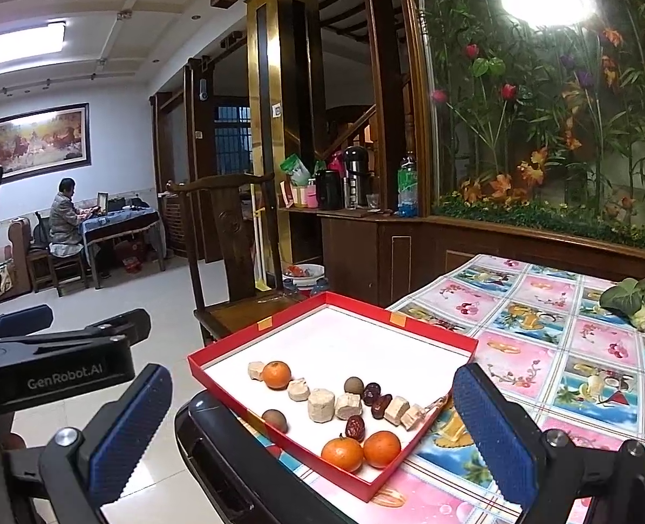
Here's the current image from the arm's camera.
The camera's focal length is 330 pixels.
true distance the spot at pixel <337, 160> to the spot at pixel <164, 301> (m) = 1.9
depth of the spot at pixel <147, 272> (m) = 3.5
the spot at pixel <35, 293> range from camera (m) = 2.9
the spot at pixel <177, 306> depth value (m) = 2.5
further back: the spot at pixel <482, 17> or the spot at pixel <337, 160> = spot at pixel <337, 160>
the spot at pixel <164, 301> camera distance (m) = 2.7
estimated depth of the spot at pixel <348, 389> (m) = 0.3
